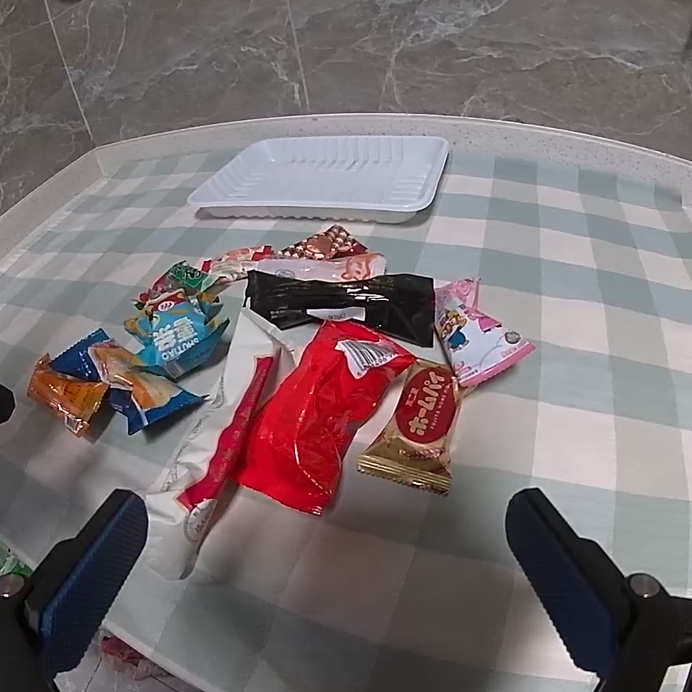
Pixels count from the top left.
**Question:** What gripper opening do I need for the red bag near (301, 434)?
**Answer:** Roughly 5 cm.

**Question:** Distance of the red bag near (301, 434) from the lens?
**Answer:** Roughly 22 cm.

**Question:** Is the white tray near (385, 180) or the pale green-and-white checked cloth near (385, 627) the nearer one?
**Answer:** The pale green-and-white checked cloth.

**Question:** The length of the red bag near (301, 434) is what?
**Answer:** Roughly 11 cm.

